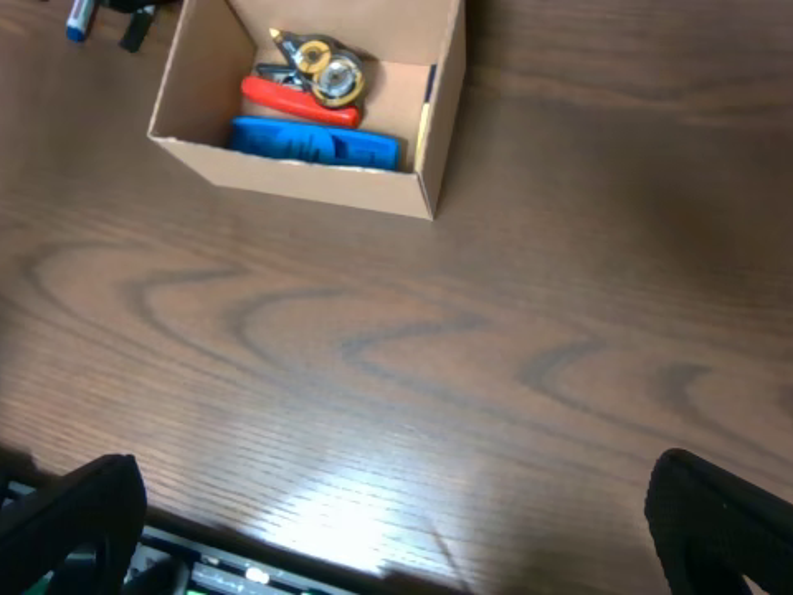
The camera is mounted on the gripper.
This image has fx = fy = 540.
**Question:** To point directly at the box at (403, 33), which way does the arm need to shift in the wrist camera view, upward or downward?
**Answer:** Up

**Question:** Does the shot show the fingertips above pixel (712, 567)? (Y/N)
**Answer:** Y

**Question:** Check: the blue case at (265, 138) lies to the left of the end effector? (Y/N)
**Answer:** Y

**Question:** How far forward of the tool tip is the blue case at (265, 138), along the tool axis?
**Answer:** 374 mm

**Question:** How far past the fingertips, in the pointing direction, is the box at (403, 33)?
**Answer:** 385 mm

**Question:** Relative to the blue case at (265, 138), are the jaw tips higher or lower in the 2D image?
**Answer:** Lower

